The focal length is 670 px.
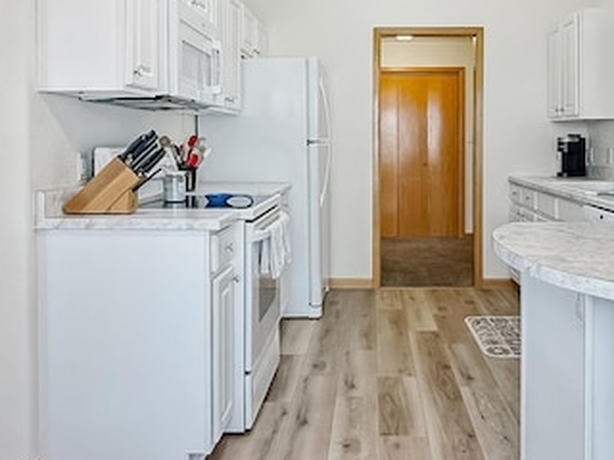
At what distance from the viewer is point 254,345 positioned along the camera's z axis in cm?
288

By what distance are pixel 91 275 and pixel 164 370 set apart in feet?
1.34

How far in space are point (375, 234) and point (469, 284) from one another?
2.94 feet

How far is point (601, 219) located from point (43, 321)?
2.45 metres

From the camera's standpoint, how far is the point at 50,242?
7.77 ft

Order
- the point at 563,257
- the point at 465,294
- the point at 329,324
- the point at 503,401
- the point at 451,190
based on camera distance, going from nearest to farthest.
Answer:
the point at 563,257
the point at 503,401
the point at 329,324
the point at 465,294
the point at 451,190

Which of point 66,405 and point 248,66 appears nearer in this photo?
point 66,405

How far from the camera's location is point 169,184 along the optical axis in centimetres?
302

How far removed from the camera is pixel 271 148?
4395 millimetres

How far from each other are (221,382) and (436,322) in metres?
2.14

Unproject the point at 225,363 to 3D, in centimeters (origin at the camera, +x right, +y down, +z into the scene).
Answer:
(-29, 48, 258)

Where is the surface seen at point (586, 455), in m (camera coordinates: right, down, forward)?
(0.60, 0.48, 1.45)

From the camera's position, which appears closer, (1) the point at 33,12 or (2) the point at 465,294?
(1) the point at 33,12

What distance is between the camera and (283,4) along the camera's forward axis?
518 cm

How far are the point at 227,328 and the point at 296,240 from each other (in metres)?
1.88

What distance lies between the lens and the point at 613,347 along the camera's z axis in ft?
4.55

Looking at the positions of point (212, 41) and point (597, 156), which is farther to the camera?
point (597, 156)

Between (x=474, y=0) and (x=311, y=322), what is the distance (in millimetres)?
2811

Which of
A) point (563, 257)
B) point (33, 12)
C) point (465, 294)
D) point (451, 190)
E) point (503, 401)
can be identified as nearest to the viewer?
point (563, 257)

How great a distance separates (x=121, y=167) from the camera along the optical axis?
247 centimetres

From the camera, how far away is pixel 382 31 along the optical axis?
5.13 metres

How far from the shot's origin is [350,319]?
14.7 ft

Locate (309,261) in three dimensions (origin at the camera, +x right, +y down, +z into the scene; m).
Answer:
(0.03, 0.19, 4.42)
